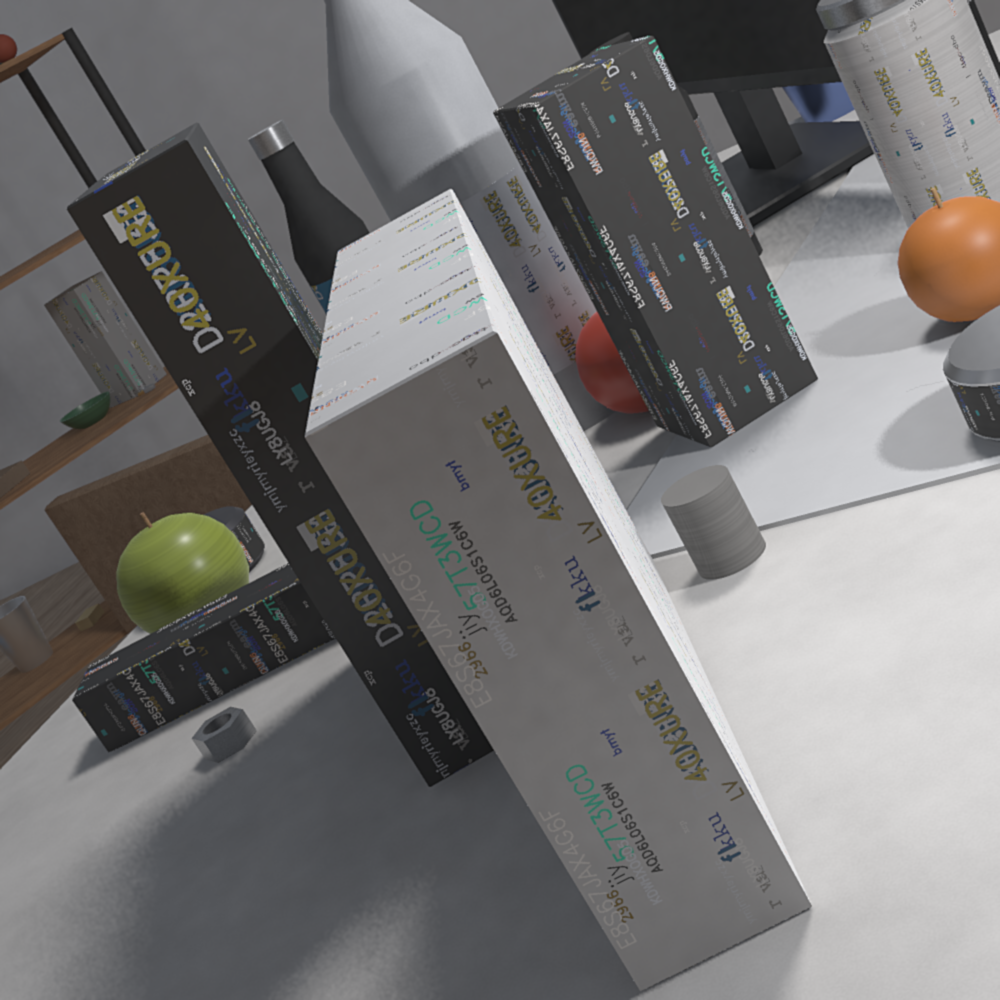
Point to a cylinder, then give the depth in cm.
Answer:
(713, 522), 67.2 cm

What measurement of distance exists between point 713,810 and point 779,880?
3.1 centimetres

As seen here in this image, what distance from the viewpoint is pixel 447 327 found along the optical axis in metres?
0.433

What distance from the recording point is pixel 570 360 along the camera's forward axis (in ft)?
3.097

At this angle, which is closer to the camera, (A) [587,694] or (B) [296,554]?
(A) [587,694]

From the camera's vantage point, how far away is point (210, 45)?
382.1 cm

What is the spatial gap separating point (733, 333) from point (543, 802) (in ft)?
1.365

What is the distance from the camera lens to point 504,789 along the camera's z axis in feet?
2.018

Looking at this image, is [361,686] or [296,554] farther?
[361,686]

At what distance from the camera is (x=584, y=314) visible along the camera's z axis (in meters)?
0.948

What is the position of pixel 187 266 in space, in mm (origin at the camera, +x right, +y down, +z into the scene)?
(-113, -85, 578)

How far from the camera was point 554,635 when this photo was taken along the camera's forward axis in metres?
0.428

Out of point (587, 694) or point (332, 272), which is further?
point (332, 272)

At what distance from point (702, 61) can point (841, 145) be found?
0.127 metres

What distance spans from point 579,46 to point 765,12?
1.440ft

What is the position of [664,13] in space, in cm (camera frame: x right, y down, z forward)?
(13.0, -38.3, 125.5)

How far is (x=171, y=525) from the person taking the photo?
952 millimetres

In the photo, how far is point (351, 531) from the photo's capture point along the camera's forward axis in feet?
2.013

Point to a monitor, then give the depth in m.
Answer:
(731, 69), 1.194 m
